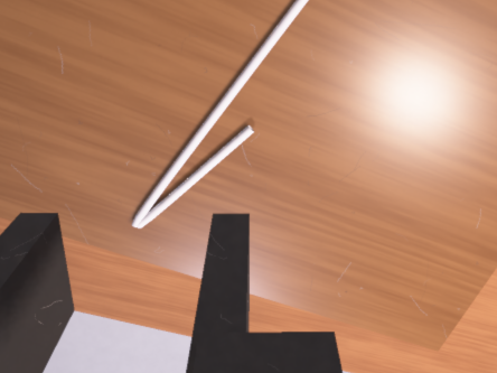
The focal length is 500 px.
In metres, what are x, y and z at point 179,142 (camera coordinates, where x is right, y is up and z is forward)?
(-0.053, 0.034, 0.393)

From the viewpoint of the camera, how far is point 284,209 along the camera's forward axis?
0.42 meters

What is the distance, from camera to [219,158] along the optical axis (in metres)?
0.39

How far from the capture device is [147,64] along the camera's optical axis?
367 millimetres

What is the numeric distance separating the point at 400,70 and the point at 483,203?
0.465 ft

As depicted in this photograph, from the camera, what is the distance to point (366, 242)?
43.6cm

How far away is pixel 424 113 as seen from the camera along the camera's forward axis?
0.39 m

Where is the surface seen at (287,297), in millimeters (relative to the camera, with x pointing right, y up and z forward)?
(35, -101, 460)

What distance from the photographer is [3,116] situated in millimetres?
383

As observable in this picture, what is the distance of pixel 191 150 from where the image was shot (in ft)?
1.28

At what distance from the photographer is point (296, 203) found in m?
0.42

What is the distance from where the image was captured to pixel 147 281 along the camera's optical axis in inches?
17.75

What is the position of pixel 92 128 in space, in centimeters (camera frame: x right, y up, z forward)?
(-11.8, 4.4, 38.8)
